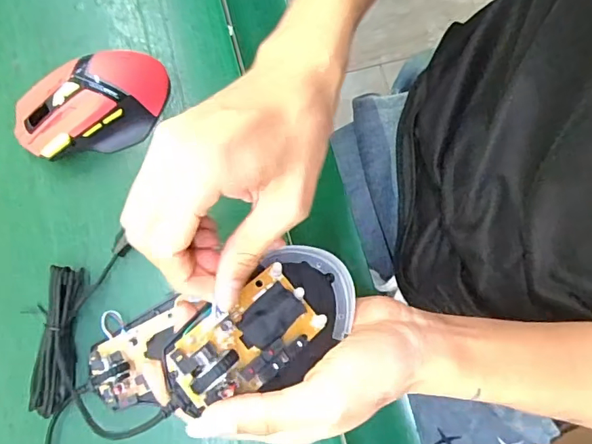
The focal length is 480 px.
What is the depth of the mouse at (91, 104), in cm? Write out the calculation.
Edges: (15, 112), (169, 95)
Actual size ≈ 12.0 cm
Size in the image = sqrt((169 - 15)^2 + (112 - 95)^2) = 155 px
Depth = focal length * actual size / size in the image = 480 * 12.0 / 155 = 37.2 cm
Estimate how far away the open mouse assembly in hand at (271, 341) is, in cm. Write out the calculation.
Edges: (171, 410), (343, 264)
Actual size ≈ 11.8 cm
Size in the image = sqrt((343 - 171)^2 + (410 - 264)^2) = 226 px
Depth = focal length * actual size / size in the image = 480 * 11.8 / 226 = 25.1 cm
